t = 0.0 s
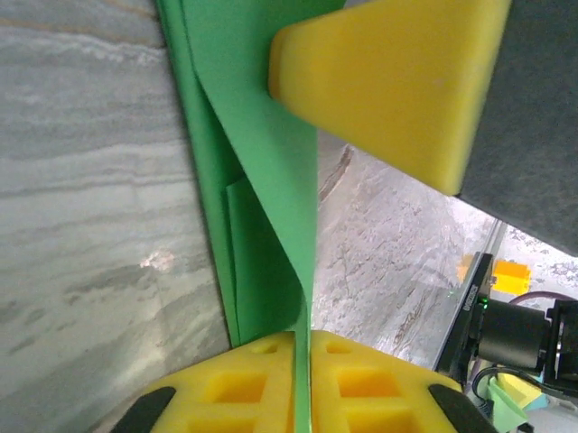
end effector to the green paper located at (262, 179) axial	0.2 inches.
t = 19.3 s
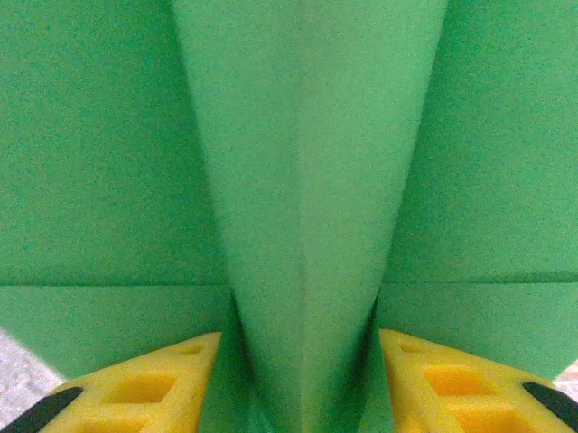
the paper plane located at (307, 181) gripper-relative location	0.0 inches right, 2.1 inches up and 0.6 inches back.
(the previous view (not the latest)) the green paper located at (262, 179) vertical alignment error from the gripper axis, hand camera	1.8 inches up.
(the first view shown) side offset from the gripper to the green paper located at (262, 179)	0.3 inches left.
